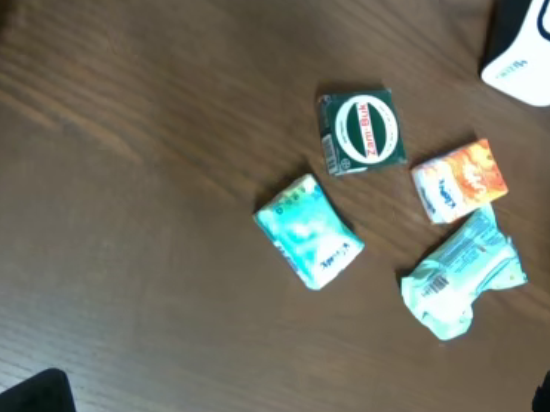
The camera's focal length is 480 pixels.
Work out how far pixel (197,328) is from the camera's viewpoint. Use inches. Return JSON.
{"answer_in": 14}
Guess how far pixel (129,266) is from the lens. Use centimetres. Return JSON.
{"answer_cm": 35}
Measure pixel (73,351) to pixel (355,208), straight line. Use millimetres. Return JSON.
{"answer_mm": 239}
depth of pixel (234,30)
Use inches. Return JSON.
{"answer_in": 15}
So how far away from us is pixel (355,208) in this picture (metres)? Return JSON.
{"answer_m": 0.41}
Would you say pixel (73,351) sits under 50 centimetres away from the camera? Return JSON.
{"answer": true}
